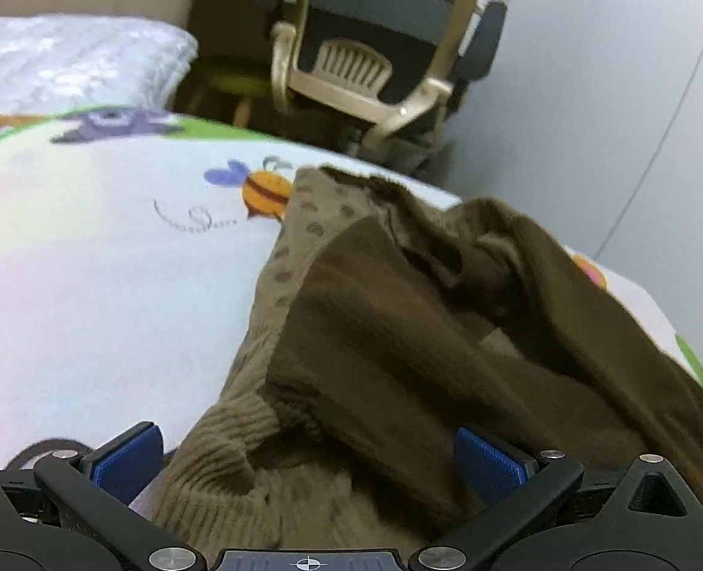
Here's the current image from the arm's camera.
Input: depth of the crumpled brown garment at (415, 341)
Tell me briefly.
Output: The range from the camera to the crumpled brown garment at (415, 341) is 17.5cm.
Input: depth of the spot at pixel (279, 400)
Tell me briefly.
Output: The range from the camera to the spot at pixel (279, 400) is 15.1cm.
Input: depth of the cartoon-print blanket at (48, 292)
Tell me briefly.
Output: The range from the camera to the cartoon-print blanket at (48, 292) is 18.0cm.
Input: depth of the beige office chair at (379, 47)
Tell me briefly.
Output: The range from the camera to the beige office chair at (379, 47) is 105.0cm.
Input: depth of the spot at pixel (225, 5)
Tell me briefly.
Output: The range from the camera to the spot at pixel (225, 5) is 113.8cm.
Input: depth of the spot at pixel (40, 7)
Tell me briefly.
Output: The range from the camera to the spot at pixel (40, 7) is 78.6cm.
Input: Give me the direct distance from the crumpled brown garment at (415, 341) to the cartoon-print blanket at (48, 292). Tell me briefly.
Output: The crumpled brown garment at (415, 341) and the cartoon-print blanket at (48, 292) are 16.8cm apart.
Input: Give the depth of the spot at pixel (8, 3) relative to the camera. Tell me briefly.
Output: In this image, the depth of the spot at pixel (8, 3) is roughly 74.1cm.
